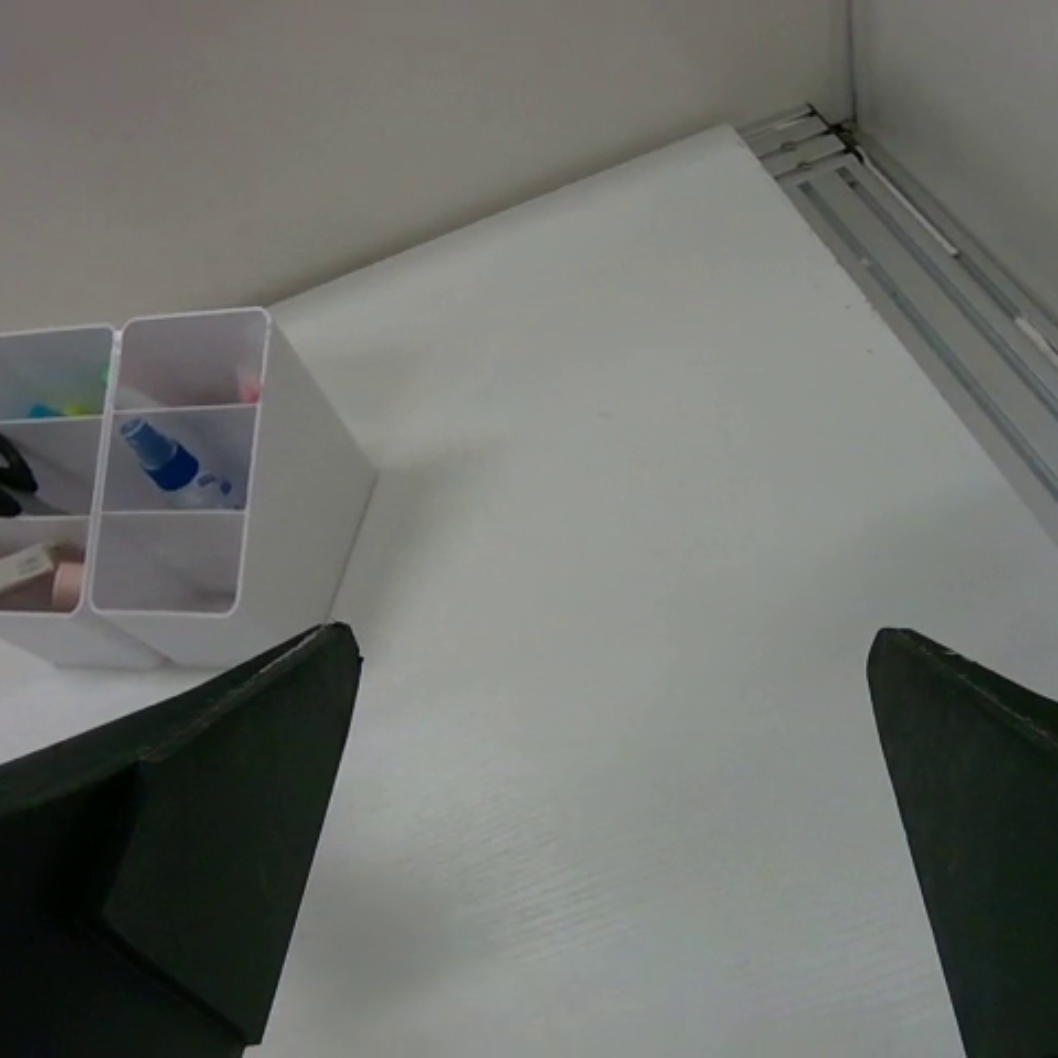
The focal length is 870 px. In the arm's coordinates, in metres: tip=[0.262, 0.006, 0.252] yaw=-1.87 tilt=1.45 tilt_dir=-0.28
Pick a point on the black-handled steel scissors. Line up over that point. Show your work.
Black-handled steel scissors: pixel (1, 490)
Spot straight below the gripper: (754, 913)
Offset right in the image ≈ -0.370 m
Offset up in the image ≈ 0.205 m
Image right, in the arm's axes = (cos(yaw), sin(yaw)) = (cos(-1.87), sin(-1.87)) = (-0.295, -0.956)
Image up, in the arm's axes = (-sin(yaw), cos(yaw)) = (0.956, -0.295)
Move = offset right × image right + offset up × image up = -0.370 × (-0.295, -0.956) + 0.205 × (0.956, -0.295) = (0.305, 0.293) m
Target = tip + move = (0.262, 0.006) + (0.305, 0.293) = (0.567, 0.299) m
Length of the move = √(0.305² + 0.293²) = 0.423 m
Lined up to begin with (within 0.02 m)? 0.423 ≥ 0.02, so no
